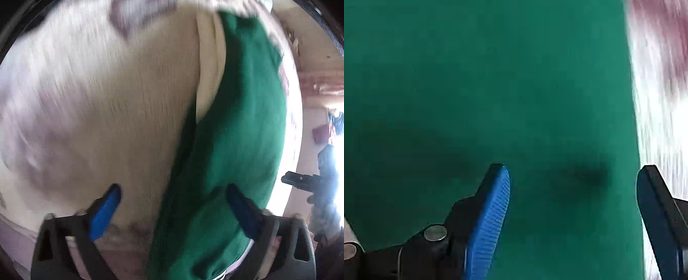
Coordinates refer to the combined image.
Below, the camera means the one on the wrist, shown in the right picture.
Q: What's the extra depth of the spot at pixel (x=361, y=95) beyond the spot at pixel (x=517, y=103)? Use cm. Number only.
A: 3.4
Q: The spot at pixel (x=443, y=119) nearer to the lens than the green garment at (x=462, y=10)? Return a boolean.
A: False
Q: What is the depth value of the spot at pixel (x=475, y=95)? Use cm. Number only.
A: 13.9
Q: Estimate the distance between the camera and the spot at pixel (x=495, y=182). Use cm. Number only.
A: 10.7
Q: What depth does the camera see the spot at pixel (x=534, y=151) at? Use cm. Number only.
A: 13.8
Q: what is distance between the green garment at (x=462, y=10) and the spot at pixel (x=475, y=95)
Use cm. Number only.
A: 3.8
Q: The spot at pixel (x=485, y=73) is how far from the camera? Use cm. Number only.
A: 13.3
